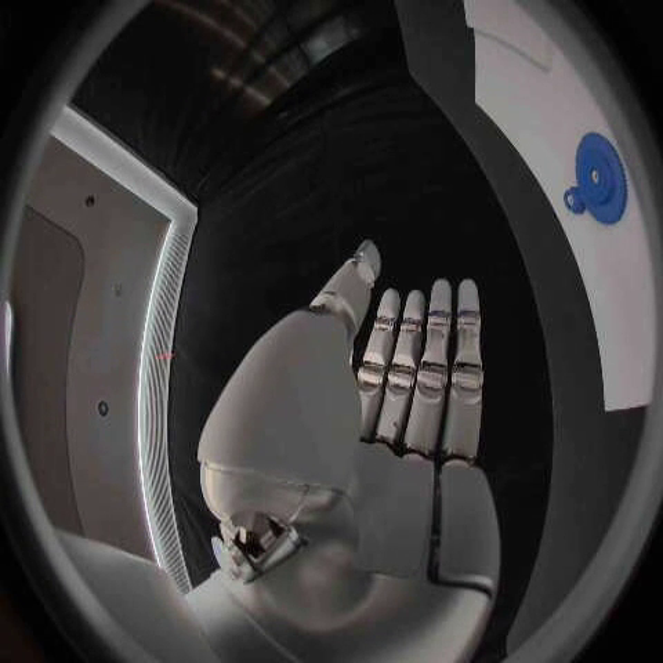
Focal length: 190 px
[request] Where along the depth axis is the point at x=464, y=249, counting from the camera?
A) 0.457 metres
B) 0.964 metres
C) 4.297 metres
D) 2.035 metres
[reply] A)
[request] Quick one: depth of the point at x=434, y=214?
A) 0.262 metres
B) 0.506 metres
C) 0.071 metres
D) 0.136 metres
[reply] B)
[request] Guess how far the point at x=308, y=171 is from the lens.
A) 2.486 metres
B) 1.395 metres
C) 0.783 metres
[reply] C)
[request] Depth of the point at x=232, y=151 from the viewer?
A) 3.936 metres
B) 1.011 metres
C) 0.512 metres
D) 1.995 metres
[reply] B)
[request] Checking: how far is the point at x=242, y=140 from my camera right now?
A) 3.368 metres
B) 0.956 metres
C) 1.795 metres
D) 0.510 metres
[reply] B)
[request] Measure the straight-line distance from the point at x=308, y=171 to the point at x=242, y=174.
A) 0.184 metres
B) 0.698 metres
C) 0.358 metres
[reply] B)
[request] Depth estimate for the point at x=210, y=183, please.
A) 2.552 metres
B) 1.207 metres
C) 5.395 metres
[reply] B)
